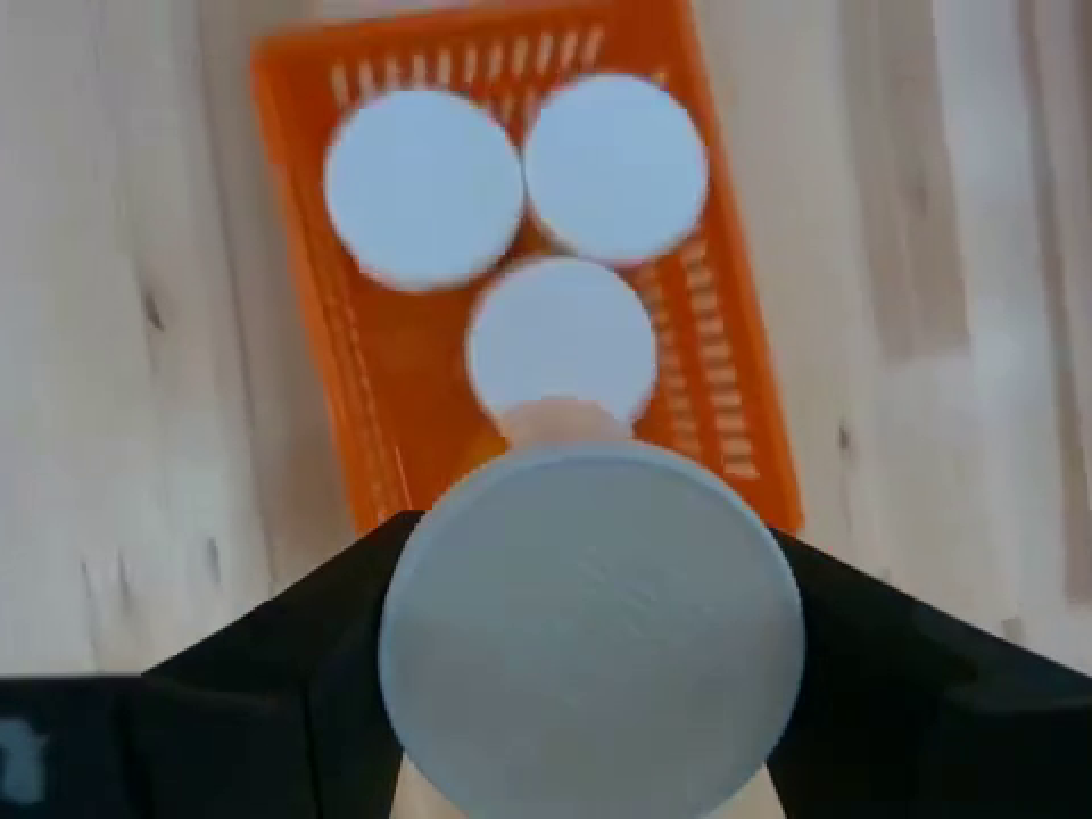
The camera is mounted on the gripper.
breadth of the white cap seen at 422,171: 4 centimetres
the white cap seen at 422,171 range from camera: 17 centimetres
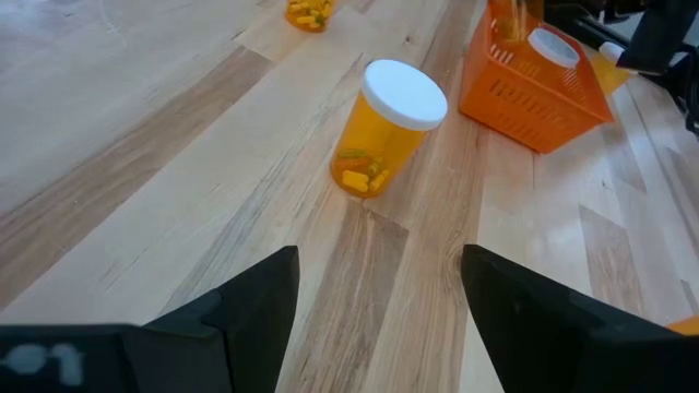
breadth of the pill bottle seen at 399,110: 4 centimetres
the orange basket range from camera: 28 centimetres
